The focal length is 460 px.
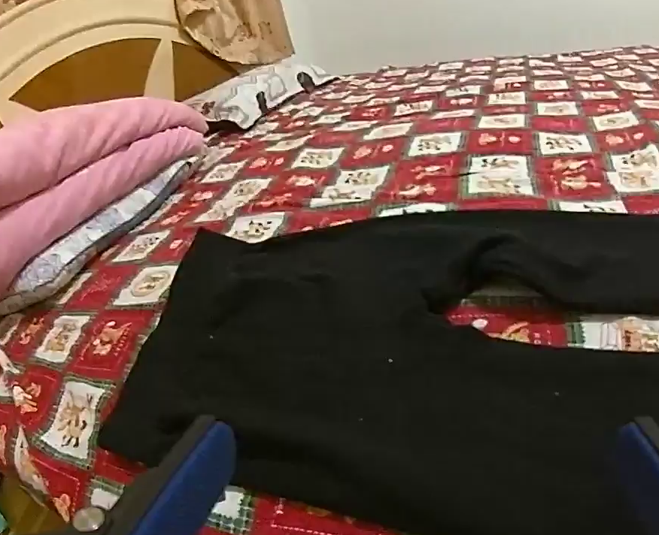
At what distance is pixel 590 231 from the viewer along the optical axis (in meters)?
0.353

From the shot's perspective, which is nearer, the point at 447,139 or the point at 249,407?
the point at 249,407

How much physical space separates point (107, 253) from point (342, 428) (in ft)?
1.772

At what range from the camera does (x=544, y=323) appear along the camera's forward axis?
295 millimetres

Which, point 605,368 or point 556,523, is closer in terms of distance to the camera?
point 556,523

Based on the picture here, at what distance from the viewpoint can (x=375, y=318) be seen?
332mm

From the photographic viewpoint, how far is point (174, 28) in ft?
4.262

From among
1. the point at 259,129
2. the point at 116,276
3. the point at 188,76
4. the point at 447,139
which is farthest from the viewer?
the point at 188,76

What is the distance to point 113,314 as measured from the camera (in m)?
0.484

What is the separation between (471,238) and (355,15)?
7.409 ft

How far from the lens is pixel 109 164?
69.0cm

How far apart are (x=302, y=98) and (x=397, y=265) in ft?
3.523

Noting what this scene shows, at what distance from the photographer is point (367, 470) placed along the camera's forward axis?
0.792 ft

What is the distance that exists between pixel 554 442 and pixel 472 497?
56 millimetres

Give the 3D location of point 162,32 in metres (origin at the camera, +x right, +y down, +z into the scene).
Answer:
(-0.556, -0.728, 1.254)

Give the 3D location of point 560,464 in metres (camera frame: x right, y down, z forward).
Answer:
(0.120, 0.107, 0.207)

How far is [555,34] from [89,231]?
2.259 meters

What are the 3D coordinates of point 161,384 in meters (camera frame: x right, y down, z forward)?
(-0.139, 0.091, 0.349)

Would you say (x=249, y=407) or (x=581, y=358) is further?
(x=249, y=407)

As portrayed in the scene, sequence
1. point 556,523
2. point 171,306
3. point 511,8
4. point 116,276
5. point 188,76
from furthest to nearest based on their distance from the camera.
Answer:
point 511,8, point 188,76, point 116,276, point 171,306, point 556,523

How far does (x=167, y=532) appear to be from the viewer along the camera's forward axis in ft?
0.257

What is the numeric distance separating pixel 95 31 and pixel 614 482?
1369mm

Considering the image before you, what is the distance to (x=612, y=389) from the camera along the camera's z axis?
229mm
